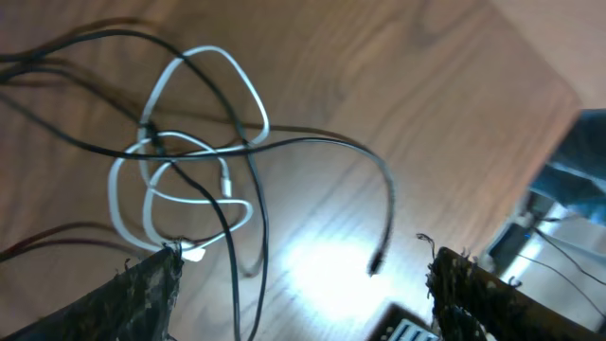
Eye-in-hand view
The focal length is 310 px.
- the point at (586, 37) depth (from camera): 31.7 centimetres
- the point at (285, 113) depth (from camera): 31.3 centimetres
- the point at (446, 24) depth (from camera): 33.4 centimetres
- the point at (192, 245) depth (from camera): 31.4 centimetres
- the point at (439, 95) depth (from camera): 34.7 centimetres
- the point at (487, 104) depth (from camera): 36.3 centimetres
